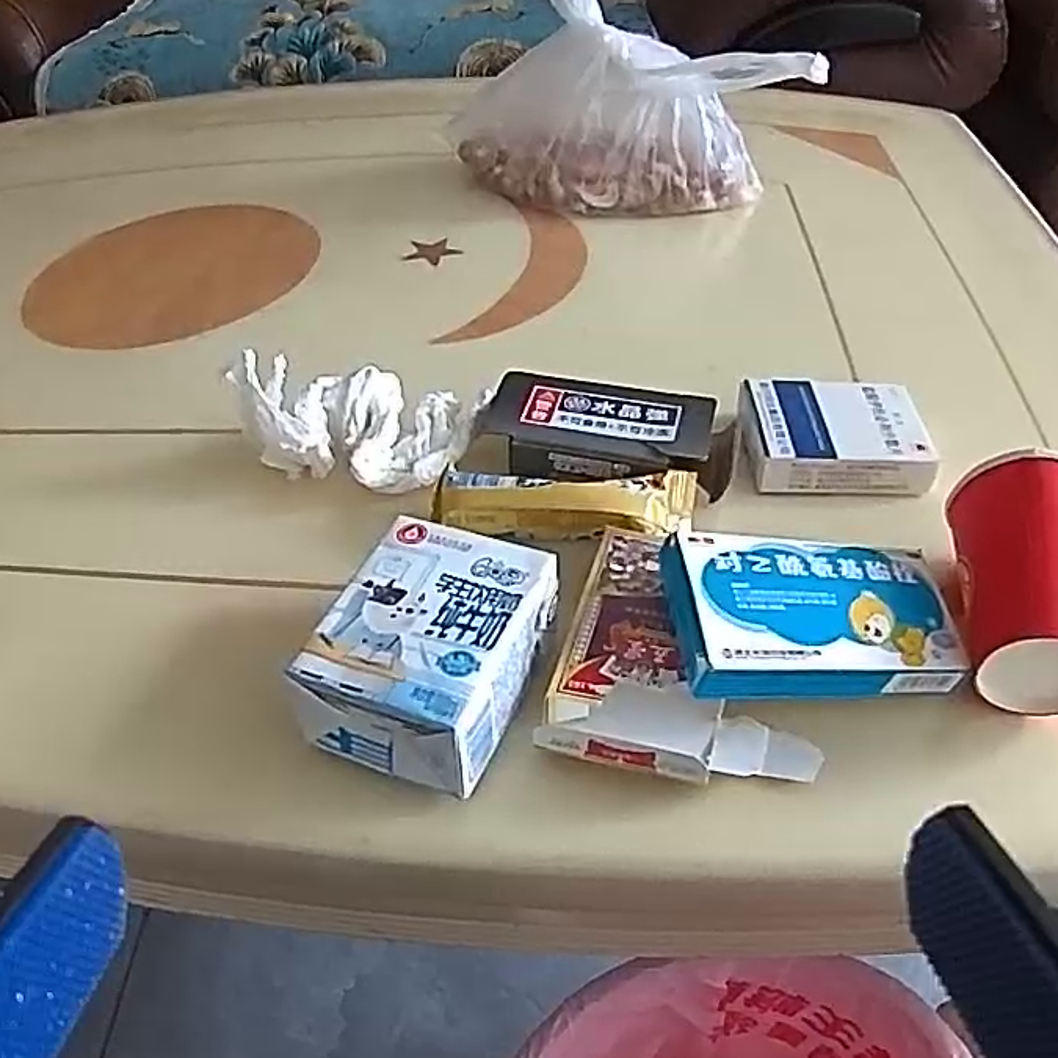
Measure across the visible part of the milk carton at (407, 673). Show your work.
True size: about 9.0 cm
Endpoints: (372, 769), (460, 531)
Size in pixels = sqrt((460 - 372)^2 + (769 - 531)^2) = 254 px
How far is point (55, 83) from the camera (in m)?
1.231
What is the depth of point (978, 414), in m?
0.467
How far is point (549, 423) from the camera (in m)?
0.418
